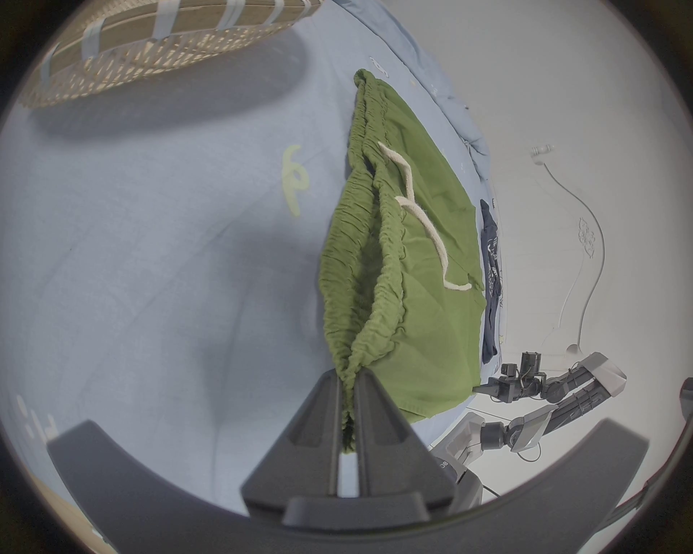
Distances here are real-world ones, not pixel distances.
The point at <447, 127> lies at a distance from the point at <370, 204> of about 64 cm.
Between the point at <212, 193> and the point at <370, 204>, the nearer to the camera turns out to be the point at <212, 193>.
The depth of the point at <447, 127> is 47 cm.
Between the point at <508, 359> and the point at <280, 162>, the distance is 119 cm.
